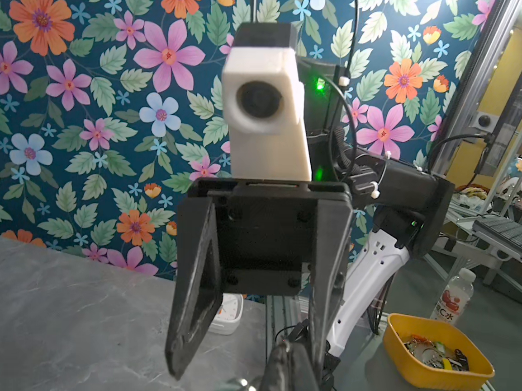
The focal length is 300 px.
For the yellow bowl at (426, 377) versus the bottle in the camera frame, the vertical direction is down.
Horizontal centring requires the bottle to move toward the left.
